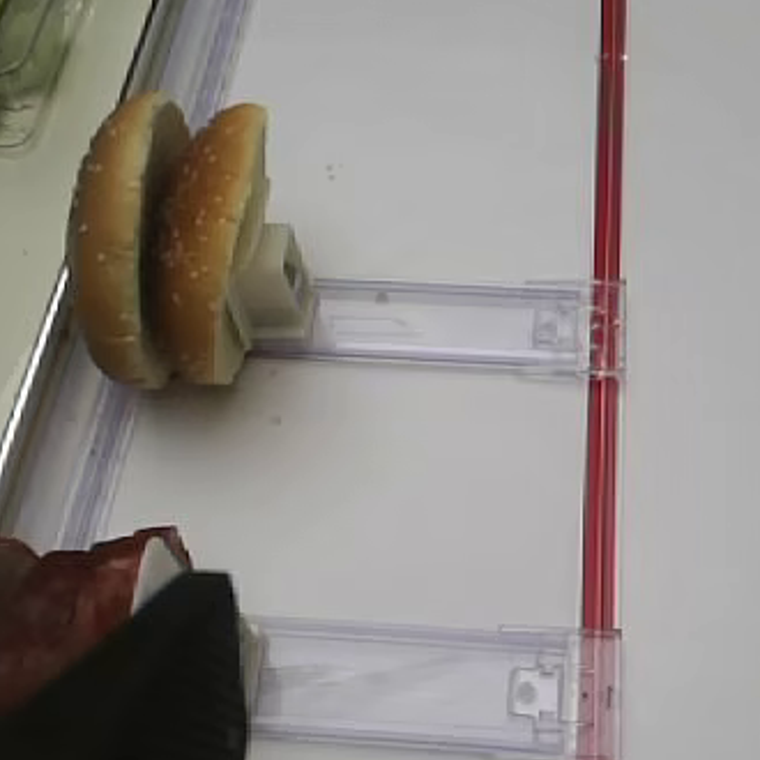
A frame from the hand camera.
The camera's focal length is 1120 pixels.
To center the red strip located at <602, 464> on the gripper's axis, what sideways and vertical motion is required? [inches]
right: 1.3 inches, then down: 3.8 inches
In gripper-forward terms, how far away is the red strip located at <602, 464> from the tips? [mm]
230 millimetres
